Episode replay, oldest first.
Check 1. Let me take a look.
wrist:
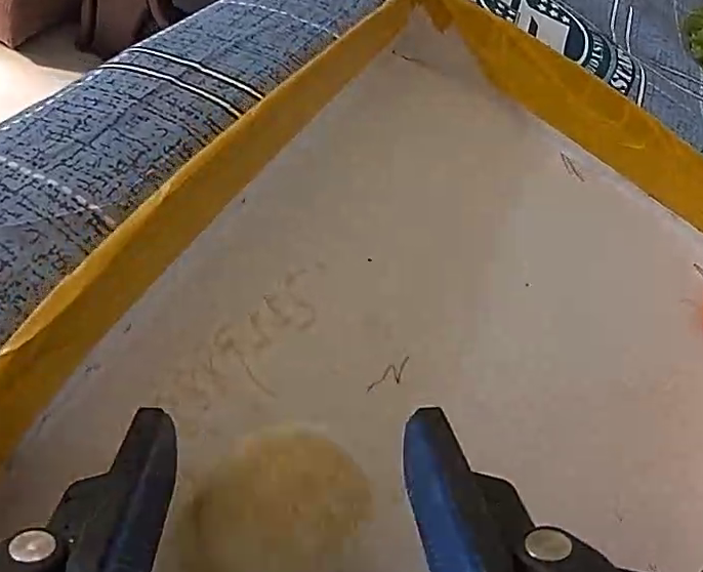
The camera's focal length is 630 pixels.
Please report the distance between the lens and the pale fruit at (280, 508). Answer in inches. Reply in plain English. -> 4.8 in, roughly.
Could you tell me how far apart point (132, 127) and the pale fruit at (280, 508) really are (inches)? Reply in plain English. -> It comes to 5.7 in.
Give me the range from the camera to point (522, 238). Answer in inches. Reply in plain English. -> 9.9 in.
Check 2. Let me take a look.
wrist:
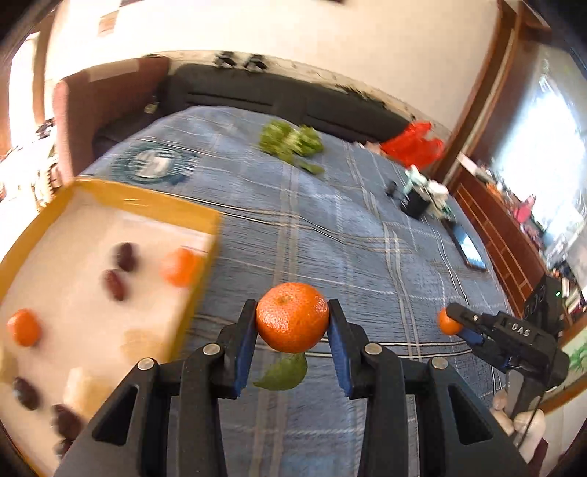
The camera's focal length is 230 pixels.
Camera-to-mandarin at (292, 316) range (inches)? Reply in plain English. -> 3.9 in.
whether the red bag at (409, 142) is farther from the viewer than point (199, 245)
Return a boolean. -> true
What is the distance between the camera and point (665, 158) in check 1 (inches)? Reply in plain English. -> Somewhere near 11.3 in.
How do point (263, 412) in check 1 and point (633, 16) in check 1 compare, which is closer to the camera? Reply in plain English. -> Looks like point (263, 412) in check 1.
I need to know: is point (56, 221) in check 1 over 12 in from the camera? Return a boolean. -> false
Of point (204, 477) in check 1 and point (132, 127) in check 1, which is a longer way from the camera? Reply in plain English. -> Point (132, 127) in check 1 is deeper.
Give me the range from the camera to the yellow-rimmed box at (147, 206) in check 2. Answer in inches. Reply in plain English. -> It's 8.4 in away.
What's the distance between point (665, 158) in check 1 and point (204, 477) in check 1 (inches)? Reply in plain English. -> Looks like 10.4 in.
